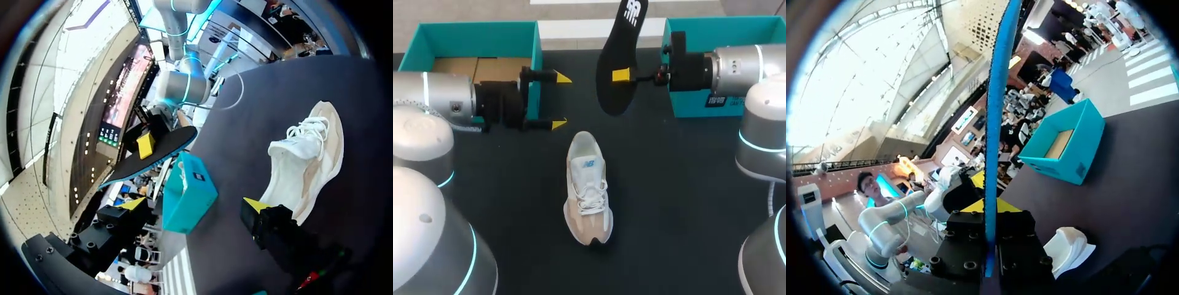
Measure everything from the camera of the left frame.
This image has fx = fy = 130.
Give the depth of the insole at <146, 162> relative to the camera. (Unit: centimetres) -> about 16.9cm
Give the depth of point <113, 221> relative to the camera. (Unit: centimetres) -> about 5.7cm
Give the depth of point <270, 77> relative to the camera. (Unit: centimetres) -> about 42.6cm
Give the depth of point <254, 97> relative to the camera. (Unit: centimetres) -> about 50.6cm
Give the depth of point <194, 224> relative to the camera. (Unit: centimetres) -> about 55.0cm
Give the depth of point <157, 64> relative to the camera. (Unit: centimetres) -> about 567.8cm
